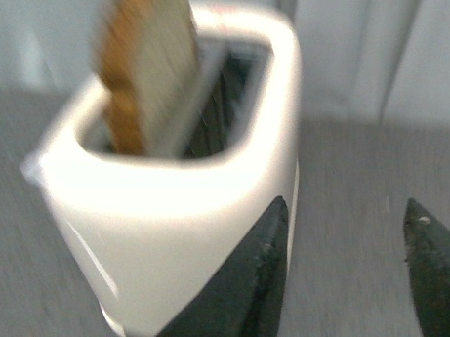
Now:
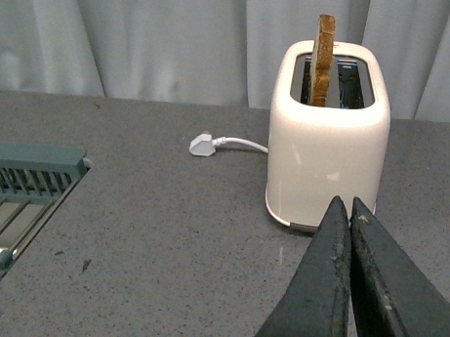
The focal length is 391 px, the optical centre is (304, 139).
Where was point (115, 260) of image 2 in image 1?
out of view
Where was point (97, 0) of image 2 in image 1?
out of view
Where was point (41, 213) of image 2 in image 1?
out of view
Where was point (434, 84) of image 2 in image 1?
[407, 73]
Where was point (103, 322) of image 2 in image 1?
out of view
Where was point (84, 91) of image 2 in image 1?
out of view
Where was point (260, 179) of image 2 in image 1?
hidden
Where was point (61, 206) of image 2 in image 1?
out of view
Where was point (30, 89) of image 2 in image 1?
out of view
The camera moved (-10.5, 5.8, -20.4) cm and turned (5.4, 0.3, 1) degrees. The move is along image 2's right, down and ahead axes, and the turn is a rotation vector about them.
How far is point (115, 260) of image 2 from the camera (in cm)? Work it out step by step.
Same point in image 1: out of view, so can't triangulate
Estimated depth: about 42.5 cm
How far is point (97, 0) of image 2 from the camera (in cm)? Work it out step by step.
Same point in image 1: out of view, so can't triangulate
Estimated depth: about 64.5 cm
